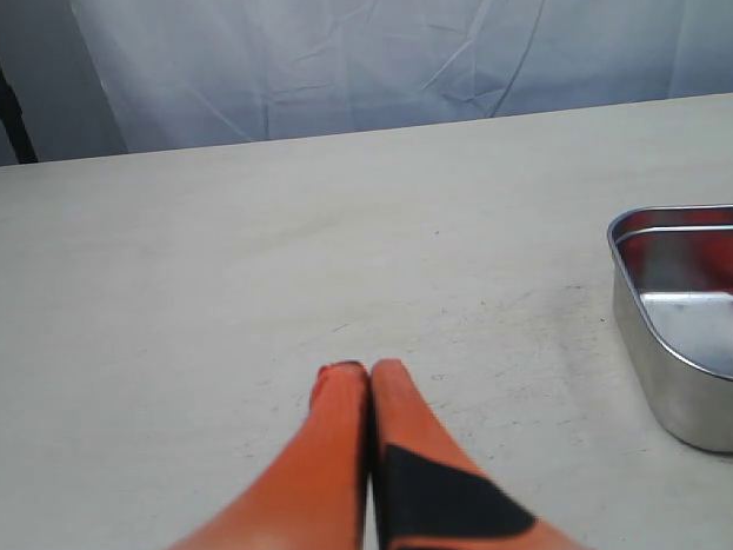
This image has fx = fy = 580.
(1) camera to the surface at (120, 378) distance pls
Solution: ~15 inches
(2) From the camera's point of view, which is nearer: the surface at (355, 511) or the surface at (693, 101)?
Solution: The surface at (355, 511)
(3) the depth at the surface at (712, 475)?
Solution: ~11 inches
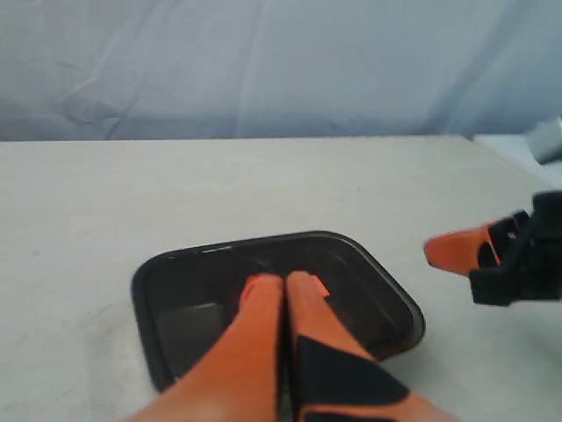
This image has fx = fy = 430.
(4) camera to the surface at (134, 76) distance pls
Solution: ~25 inches
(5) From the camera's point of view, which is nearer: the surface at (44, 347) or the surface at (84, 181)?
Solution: The surface at (44, 347)
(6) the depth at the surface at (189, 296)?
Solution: ~15 inches
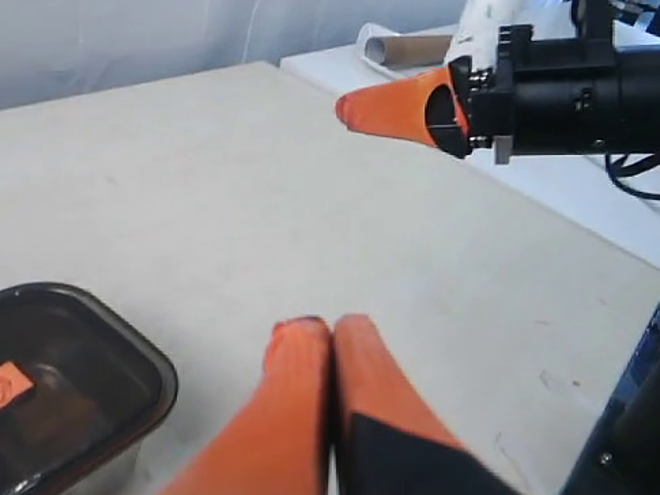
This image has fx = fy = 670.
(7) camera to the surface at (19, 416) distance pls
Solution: ~15 inches
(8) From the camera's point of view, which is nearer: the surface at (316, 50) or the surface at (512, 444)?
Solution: The surface at (512, 444)
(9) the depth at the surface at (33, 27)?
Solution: ~30 inches
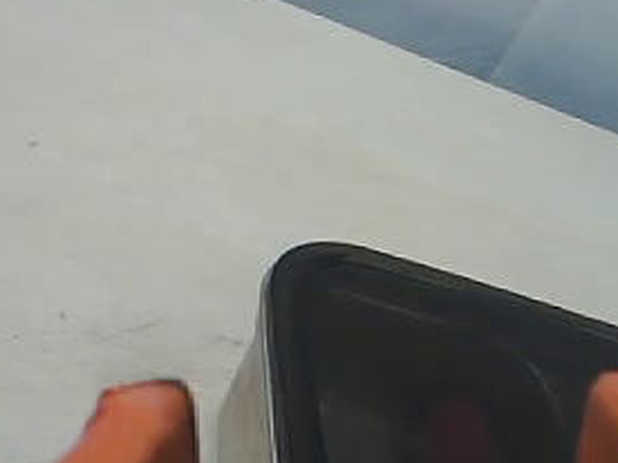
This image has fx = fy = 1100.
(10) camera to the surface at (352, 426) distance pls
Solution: ~12 inches
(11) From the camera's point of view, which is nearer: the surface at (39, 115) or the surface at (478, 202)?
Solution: The surface at (39, 115)
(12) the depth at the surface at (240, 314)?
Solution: ~17 inches
